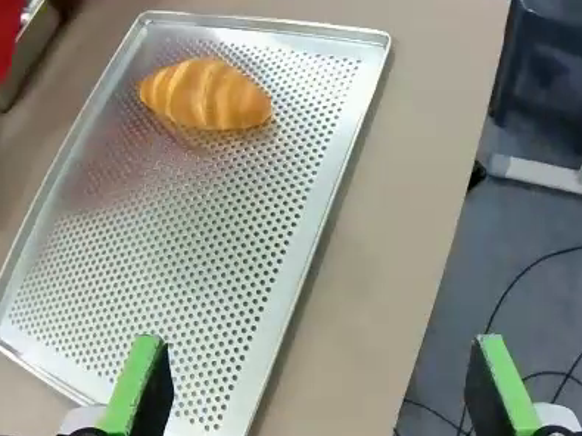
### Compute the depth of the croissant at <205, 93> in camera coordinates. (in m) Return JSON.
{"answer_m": 0.461}

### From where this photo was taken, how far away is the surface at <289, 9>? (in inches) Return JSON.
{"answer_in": 21.0}

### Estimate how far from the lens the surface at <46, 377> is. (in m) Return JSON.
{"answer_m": 0.437}

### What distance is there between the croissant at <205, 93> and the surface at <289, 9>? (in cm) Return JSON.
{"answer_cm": 15.1}

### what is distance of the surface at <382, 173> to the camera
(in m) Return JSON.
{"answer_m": 0.431}

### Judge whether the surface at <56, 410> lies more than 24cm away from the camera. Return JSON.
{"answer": true}

